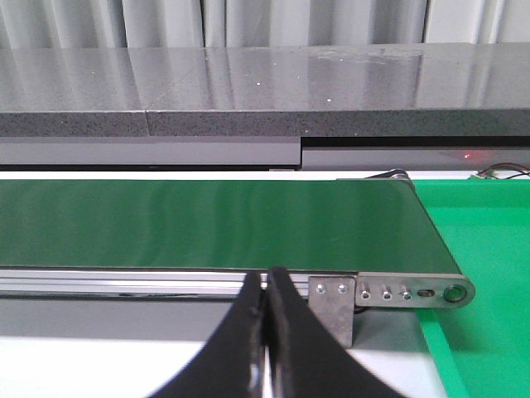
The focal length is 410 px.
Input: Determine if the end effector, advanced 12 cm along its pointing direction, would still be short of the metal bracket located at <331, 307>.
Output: yep
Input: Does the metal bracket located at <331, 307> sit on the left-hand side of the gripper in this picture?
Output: nope
